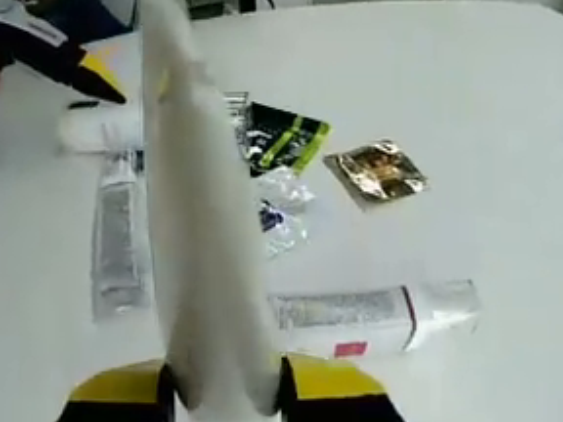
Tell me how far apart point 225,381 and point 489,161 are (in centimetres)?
30.7

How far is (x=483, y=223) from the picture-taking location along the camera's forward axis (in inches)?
10.51

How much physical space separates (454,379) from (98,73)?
31.2cm

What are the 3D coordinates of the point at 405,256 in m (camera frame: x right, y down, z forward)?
(0.078, 0.029, 0.248)

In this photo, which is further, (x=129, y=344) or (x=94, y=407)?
(x=129, y=344)

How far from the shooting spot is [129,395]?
8.6 cm

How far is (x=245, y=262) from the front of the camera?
0.277 feet

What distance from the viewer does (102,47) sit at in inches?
19.92

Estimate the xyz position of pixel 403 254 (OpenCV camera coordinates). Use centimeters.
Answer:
(7.6, 2.8, 24.9)

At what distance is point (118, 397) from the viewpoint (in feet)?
0.276

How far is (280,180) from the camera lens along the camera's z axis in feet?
0.964

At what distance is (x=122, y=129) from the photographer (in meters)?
0.298

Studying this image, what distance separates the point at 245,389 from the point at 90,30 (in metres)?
1.607

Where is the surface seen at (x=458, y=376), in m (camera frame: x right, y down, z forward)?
(0.094, 0.087, 0.189)

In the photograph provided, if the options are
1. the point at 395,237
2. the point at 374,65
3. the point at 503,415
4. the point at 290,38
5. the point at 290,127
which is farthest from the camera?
the point at 290,38

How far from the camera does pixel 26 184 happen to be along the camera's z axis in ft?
0.957

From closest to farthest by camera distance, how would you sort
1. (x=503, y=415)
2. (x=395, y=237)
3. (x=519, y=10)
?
(x=503, y=415)
(x=395, y=237)
(x=519, y=10)

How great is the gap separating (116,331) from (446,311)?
6.81 inches

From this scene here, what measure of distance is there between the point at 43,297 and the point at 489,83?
1.606 feet

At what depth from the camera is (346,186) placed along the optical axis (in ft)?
0.964

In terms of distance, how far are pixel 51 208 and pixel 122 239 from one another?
0.102 m

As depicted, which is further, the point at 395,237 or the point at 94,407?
the point at 395,237

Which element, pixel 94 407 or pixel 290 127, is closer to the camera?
pixel 94 407
